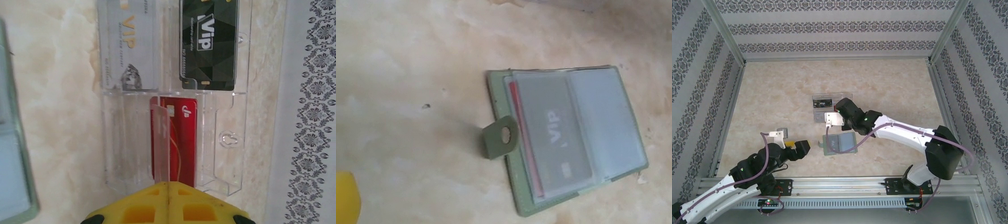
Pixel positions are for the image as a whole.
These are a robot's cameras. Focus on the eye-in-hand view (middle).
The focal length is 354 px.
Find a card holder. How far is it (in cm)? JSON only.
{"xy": [608, 119], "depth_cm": 31.8}
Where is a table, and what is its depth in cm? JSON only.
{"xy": [340, 26], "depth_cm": 21.0}
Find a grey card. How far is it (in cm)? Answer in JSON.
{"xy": [555, 132], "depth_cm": 27.5}
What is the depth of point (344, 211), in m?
0.09
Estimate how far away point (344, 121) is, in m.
0.19
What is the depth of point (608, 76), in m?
0.34
